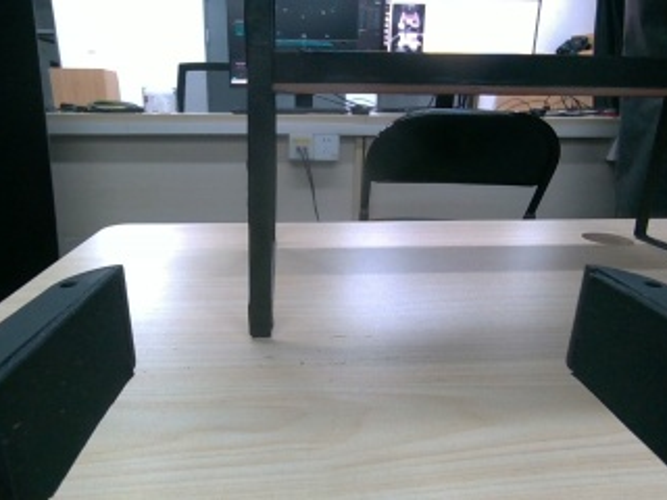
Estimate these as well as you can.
### Out of the black chair at x=457, y=161 and the spot at x=445, y=353, which is closer in?
Closer: the spot at x=445, y=353

### Need depth of the spot at x=515, y=284 from the camera.
The spot at x=515, y=284 sits about 14.8 inches away.

### What distance is the spot at x=217, y=319 from the camera at?
Around 12.1 inches.

